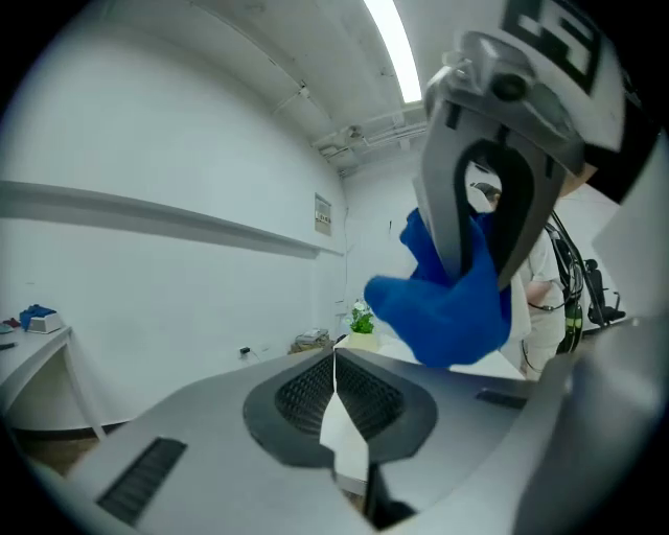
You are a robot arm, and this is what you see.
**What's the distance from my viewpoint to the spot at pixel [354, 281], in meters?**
Looks like 2.593 meters.

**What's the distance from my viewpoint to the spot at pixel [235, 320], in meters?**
Looks like 1.195 meters.

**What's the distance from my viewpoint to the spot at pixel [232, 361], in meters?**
Looks like 1.109 meters.

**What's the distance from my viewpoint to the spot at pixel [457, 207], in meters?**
Looks like 0.096 meters.

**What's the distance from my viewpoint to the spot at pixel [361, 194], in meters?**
Looks like 2.622 meters.

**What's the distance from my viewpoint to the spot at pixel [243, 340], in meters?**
Looks like 1.224 meters.

